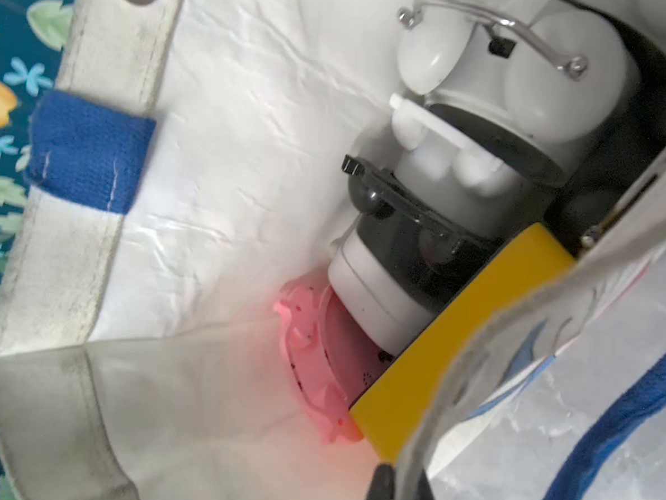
| deeper object, the spot at (362, 85) vs the spot at (67, 154) | spot at (362, 85) |
| the spot at (141, 112) → the spot at (282, 100) length (cm) | 6.3 |
| the spot at (282, 100) distance to camera (cm) | 20.1 |
| camera-to-spot at (141, 112) distance (cm) | 17.4 |
